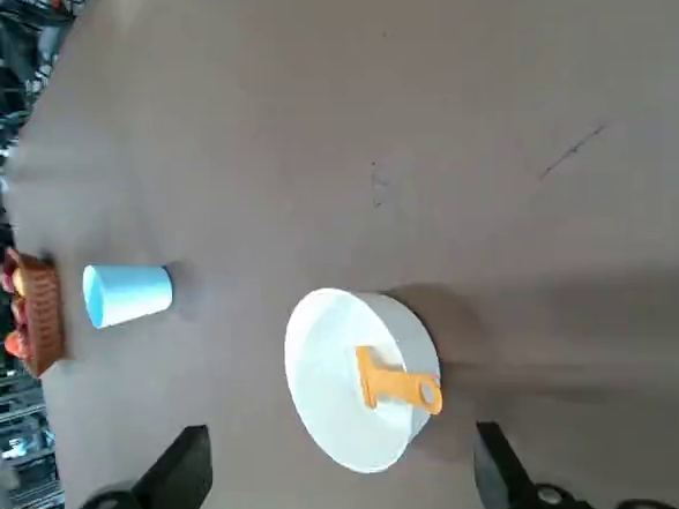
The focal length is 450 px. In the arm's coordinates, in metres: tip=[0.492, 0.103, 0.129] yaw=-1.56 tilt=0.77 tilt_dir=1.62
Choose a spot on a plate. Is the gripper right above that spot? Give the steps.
Plate: pixel (353, 377)
Spot straight below the gripper: (520, 342)
Offset right in the image: about -0.125 m
Offset up in the image: about -0.052 m
Image right, in the arm's axes = (cos(yaw), sin(yaw)) = (cos(-1.56), sin(-1.56)) = (0.011, -1.000)
Image up, in the arm's axes = (-sin(yaw), cos(yaw)) = (1.000, 0.011)
Move = offset right * image right + offset up * image up = -0.125 * (0.011, -1.000) + (-0.052) * (1.000, 0.011) = (-0.053, 0.124) m
Target = tip + move = (0.492, 0.103) + (-0.053, 0.124) = (0.439, 0.227) m
Distance to move = sqrt((-0.053)^2 + 0.124^2) = 0.135 m
Lined up (within 0.02 m)? 0.135 >= 0.02, so no
